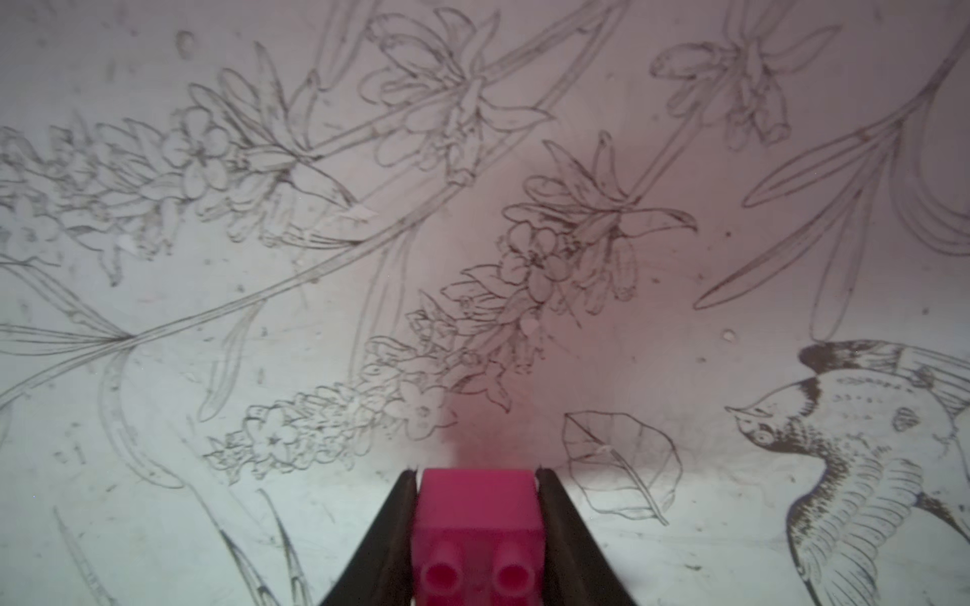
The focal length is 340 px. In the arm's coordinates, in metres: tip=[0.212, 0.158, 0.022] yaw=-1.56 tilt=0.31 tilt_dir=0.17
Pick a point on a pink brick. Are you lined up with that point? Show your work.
Pink brick: at (476, 533)
Going straight down, the gripper lands at: (478, 490)
Error right in the image ≈ 0.000 m
Error up in the image ≈ 0.006 m (as if seen from straight overhead; perspective puts the point's pixel below the landing spot)
Image right, in the arm's axes = (cos(yaw), sin(yaw)) = (cos(-1.56), sin(-1.56)) = (0.011, -1.000)
Image up, in the arm's axes = (-sin(yaw), cos(yaw)) = (1.000, 0.011)
Move = error right × image right + error up × image up = 0.000 × (0.011, -1.000) + 0.006 × (1.000, 0.011) = (0.006, 0.000) m
New position = tip + move = (0.212, 0.158) + (0.006, 0.000) = (0.218, 0.158) m
Length of the move = √(0.006² + 0.000²) = 0.006 m
Lined up (within 0.02 m)? 0.006 < 0.02, so yes
